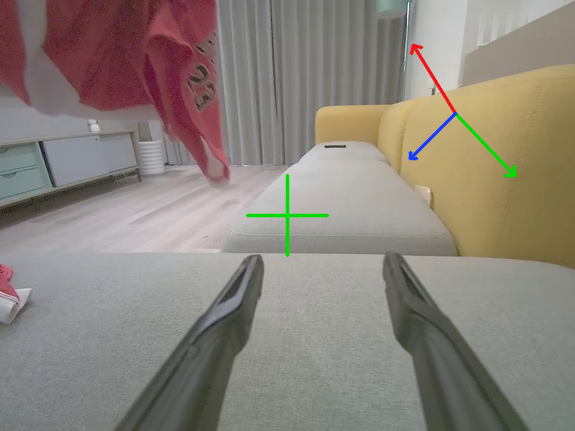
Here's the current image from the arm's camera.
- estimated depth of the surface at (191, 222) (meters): 1.9
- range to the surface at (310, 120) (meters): 3.8
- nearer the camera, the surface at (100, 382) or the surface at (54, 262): surface at (100, 382)
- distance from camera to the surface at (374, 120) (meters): 2.8
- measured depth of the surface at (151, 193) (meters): 2.7
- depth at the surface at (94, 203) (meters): 2.4
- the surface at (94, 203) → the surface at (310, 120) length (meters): 2.5
